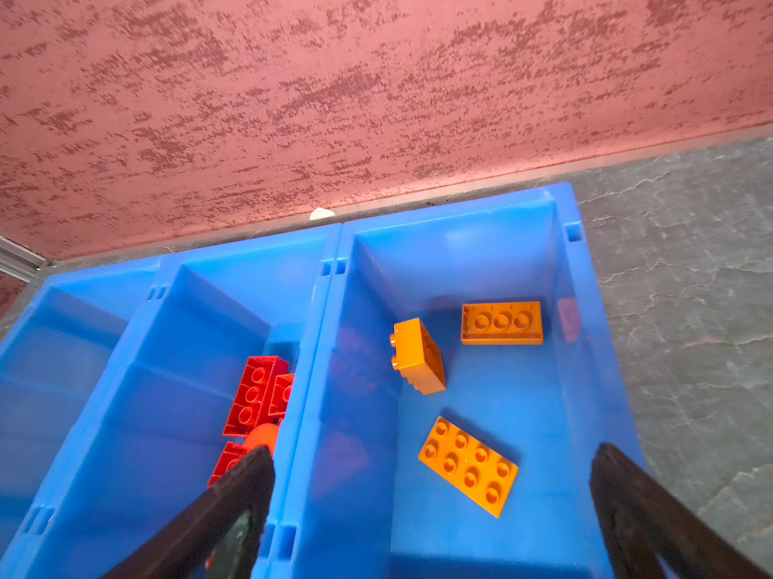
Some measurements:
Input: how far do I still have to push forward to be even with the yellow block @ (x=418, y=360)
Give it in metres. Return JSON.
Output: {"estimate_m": 0.107}
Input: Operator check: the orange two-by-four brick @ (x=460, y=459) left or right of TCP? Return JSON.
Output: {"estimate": "right"}
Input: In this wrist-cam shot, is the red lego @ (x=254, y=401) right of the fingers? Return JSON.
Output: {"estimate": false}
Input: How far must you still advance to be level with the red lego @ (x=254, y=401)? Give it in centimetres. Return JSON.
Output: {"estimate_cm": 14.4}
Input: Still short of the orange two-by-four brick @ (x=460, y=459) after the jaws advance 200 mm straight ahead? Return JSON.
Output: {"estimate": false}
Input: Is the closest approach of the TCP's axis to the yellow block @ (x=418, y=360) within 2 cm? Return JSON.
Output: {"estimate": false}
